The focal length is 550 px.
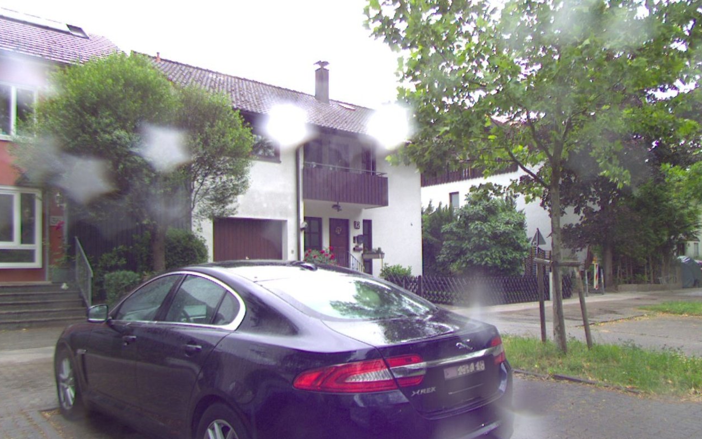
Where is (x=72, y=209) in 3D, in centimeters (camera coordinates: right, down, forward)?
(-667, -23, 1335)

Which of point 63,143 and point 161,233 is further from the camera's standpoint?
point 161,233

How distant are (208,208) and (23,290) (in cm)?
439

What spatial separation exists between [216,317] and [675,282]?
28681 millimetres

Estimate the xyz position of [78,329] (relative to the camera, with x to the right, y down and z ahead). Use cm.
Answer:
(-247, 96, 498)

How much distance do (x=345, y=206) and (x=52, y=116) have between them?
36.7 feet

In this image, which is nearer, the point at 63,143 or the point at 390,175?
the point at 63,143

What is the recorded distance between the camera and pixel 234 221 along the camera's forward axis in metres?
16.4

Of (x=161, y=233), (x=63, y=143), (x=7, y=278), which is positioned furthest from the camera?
(x=7, y=278)

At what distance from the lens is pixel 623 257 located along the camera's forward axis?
24574 millimetres

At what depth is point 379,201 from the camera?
63.9 feet

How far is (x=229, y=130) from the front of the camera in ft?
38.5

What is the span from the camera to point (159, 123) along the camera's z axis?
12615 millimetres

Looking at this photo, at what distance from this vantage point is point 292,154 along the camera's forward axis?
17499mm

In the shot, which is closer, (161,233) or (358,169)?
(161,233)

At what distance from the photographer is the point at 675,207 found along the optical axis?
2613 centimetres

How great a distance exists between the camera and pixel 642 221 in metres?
24.6

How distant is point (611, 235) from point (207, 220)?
54.3ft

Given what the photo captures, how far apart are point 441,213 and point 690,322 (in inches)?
722

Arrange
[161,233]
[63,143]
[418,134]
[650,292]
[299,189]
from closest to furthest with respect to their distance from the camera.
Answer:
[418,134], [63,143], [161,233], [299,189], [650,292]

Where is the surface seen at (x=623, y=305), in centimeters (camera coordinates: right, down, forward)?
(821, 250, 1638)

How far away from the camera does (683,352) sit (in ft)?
25.3

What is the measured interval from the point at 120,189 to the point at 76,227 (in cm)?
333
